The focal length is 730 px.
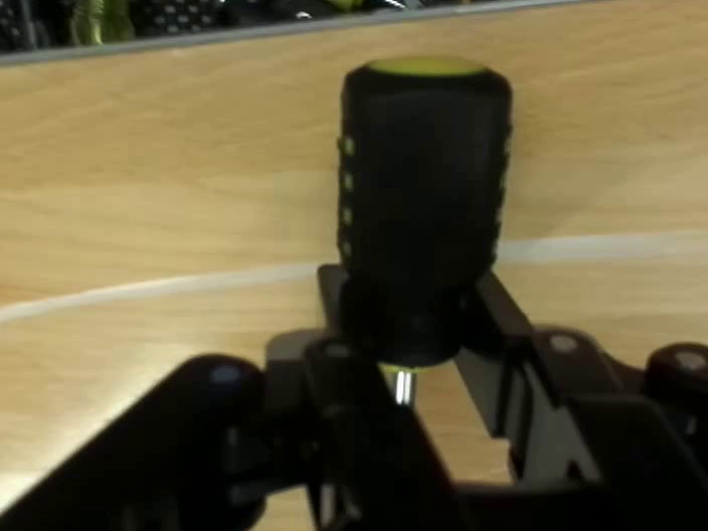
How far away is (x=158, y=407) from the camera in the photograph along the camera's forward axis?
112 mm

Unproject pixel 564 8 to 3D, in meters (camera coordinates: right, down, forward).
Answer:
(0.047, -0.057, 0.168)

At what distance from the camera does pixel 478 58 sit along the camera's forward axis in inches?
6.80

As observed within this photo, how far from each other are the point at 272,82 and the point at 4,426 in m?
0.14

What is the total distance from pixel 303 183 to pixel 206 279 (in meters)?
0.04

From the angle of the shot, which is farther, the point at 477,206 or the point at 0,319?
the point at 0,319

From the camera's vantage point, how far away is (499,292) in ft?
0.52

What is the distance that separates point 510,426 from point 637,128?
0.263 feet

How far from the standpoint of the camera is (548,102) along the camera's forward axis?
0.17 m

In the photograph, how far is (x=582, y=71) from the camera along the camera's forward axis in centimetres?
17.2

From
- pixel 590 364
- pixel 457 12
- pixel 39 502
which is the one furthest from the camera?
pixel 457 12

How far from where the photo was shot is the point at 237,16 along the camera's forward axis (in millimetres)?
267

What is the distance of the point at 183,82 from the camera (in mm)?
180

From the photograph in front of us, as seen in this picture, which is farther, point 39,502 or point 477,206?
point 477,206

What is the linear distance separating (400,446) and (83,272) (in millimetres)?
134

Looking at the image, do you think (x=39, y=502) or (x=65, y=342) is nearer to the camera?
(x=39, y=502)

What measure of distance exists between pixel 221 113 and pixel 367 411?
0.10 metres

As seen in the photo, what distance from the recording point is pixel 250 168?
0.612 ft

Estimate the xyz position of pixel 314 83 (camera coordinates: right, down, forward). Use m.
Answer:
(-0.010, -0.044, 0.178)

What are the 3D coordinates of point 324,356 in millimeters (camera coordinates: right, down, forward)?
(-5, 16, 126)

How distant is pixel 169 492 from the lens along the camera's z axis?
0.328 ft

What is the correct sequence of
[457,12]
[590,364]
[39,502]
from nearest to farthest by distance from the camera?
[39,502], [590,364], [457,12]
